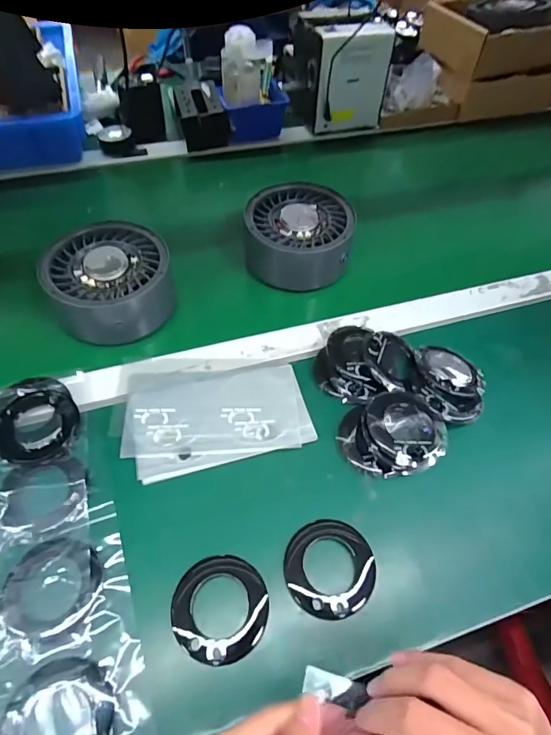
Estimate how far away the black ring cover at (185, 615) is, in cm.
35.6
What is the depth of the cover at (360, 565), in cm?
37.7
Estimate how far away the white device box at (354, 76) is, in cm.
72.2
